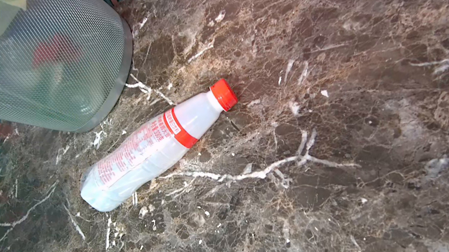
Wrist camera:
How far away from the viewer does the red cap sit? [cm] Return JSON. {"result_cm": 25.8}
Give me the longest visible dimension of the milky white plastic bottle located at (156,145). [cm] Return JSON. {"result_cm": 20.0}
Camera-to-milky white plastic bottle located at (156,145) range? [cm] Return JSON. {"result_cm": 25.9}
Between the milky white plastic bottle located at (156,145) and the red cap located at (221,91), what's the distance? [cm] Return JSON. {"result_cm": 8.8}
